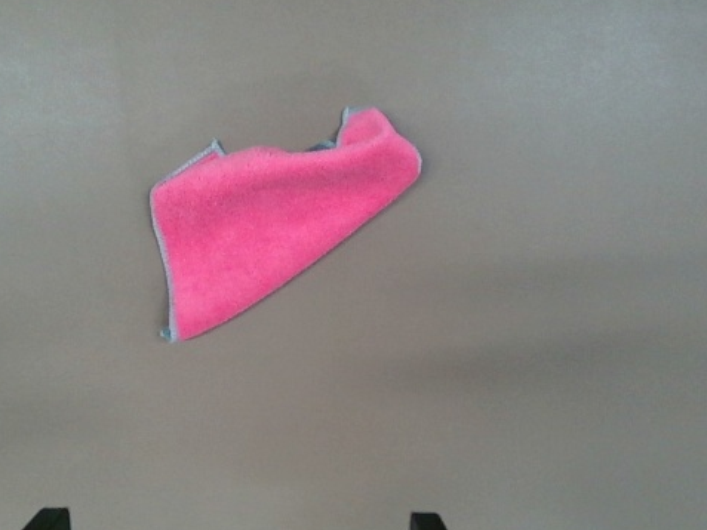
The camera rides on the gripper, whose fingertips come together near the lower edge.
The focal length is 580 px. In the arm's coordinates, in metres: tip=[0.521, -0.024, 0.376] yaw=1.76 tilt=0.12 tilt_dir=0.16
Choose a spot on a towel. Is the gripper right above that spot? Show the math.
Towel: at (245, 219)
Spot straight below the gripper: (269, 282)
Gap right in the image ≈ -0.019 m
Gap up in the image ≈ 0.058 m
Image right, in the arm's axes = (cos(yaw), sin(yaw)) = (cos(1.76), sin(1.76)) = (-0.188, 0.982)
Image up, in the arm's axes = (-sin(yaw), cos(yaw)) = (-0.982, -0.188)
Move = gap right × image right + gap up × image up = -0.019 × (-0.188, 0.982) + 0.058 × (-0.982, -0.188) = (-0.053, -0.030) m
Target = tip + move = (0.521, -0.024) + (-0.053, -0.030) = (0.468, -0.054) m
Length of the move = √((-0.053)² + (-0.030)²) = 0.061 m
Lined up (within 0.02 m)? 0.061 ≥ 0.02, so no
